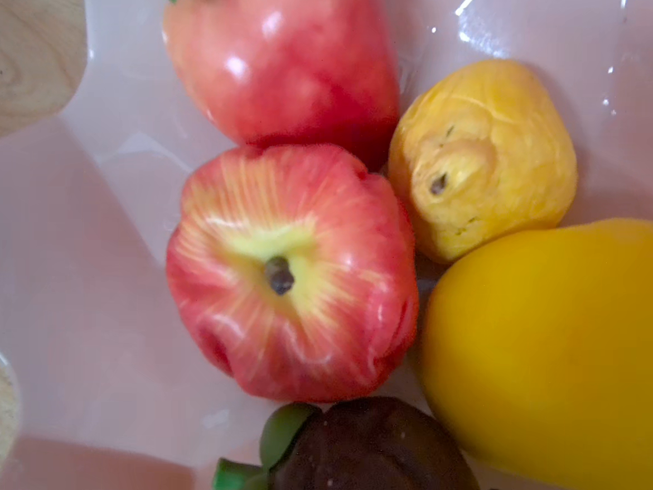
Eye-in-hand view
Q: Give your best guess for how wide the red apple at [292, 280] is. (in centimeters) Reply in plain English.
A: To fit around the red apple at [292, 280], the fingers should spread 6.0 cm.
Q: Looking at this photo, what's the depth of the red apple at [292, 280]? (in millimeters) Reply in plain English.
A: The z-distance from the camera to the red apple at [292, 280] is 88 mm.
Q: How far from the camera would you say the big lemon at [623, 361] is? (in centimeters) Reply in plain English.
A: In this image, the depth of the big lemon at [623, 361] is roughly 7.5 cm.
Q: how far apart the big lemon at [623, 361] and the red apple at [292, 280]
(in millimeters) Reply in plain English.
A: Measured in 3D, the distance from the big lemon at [623, 361] to the red apple at [292, 280] is 72 mm.
